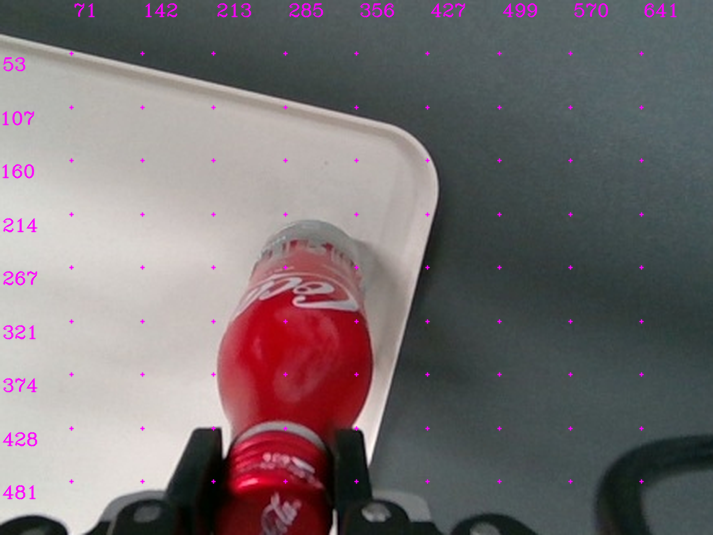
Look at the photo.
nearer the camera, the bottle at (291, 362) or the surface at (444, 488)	The bottle at (291, 362).
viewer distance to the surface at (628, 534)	340 mm.
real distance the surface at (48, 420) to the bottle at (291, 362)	234 mm.
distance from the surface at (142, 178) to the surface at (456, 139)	174 mm.
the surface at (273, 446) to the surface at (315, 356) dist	45 mm.
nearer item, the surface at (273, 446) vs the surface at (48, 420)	The surface at (273, 446).
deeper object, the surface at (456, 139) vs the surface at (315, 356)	The surface at (456, 139).
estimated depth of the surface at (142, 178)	343 mm.
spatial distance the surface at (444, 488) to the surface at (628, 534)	96 mm.
